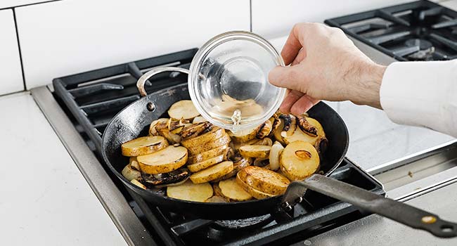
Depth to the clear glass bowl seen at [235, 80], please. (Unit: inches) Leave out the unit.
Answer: 44.5
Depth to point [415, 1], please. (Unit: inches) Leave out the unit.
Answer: 63.7
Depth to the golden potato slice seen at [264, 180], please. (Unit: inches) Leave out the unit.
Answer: 41.2
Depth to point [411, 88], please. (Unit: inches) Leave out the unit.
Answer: 39.8
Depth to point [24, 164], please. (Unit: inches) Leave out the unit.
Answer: 47.0
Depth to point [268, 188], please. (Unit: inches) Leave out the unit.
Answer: 41.0
